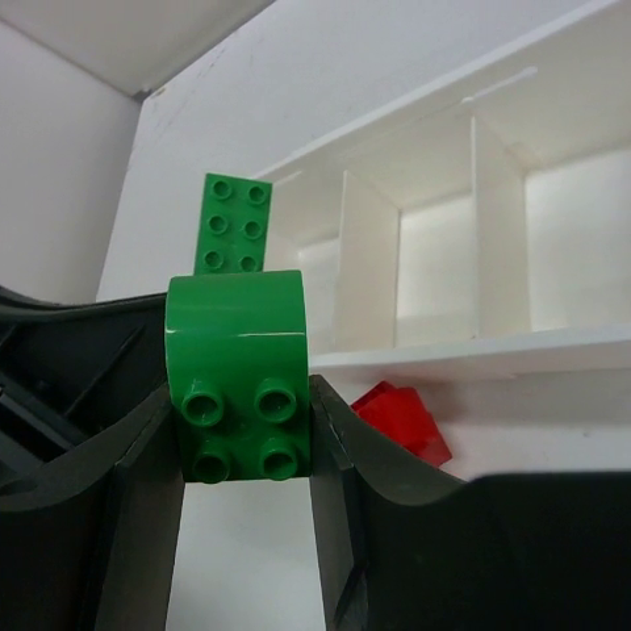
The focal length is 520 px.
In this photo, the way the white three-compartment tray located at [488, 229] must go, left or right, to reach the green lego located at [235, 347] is left.
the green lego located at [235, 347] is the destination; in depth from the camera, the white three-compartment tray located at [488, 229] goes closer
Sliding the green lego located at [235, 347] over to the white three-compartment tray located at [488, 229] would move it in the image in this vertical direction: up.
